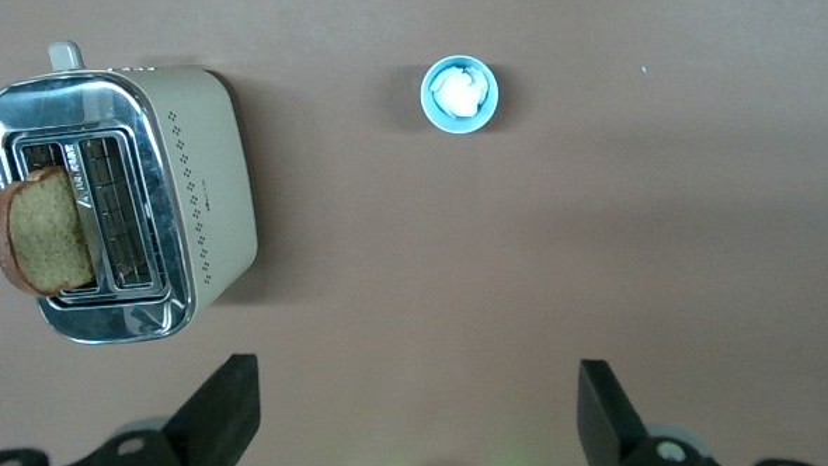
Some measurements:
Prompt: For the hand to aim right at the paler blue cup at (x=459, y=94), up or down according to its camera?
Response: In the picture, up.

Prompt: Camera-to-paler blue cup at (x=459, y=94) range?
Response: Somewhere near 58.5 cm.

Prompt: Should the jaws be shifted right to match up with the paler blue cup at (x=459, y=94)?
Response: yes

